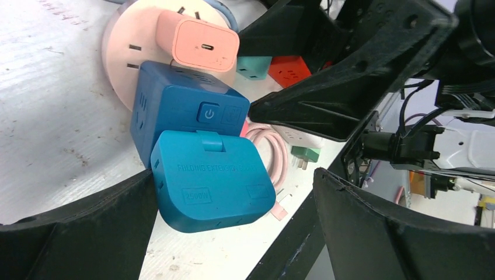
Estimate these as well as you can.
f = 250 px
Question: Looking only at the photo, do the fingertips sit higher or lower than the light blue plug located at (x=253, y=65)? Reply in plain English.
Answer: In the photo, the fingertips appear lower than the light blue plug located at (x=253, y=65).

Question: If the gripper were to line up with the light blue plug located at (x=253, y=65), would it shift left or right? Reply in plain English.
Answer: right

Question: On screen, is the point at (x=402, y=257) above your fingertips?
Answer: No.

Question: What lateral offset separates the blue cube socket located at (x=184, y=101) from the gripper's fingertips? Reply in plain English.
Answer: Looks like 3.0 cm to the left.

